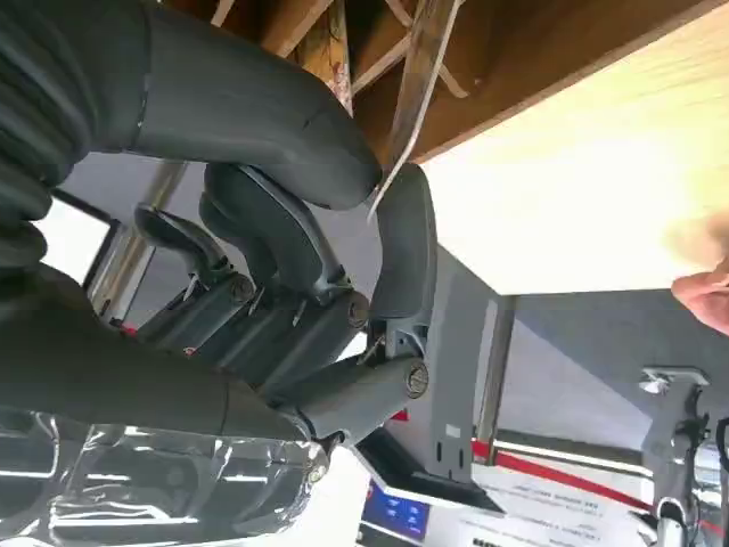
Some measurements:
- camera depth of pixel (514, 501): 647 centimeters
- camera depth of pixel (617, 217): 41 centimeters
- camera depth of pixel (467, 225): 50 centimeters
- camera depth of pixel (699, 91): 28 centimeters
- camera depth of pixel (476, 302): 150 centimeters
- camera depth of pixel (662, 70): 27 centimeters
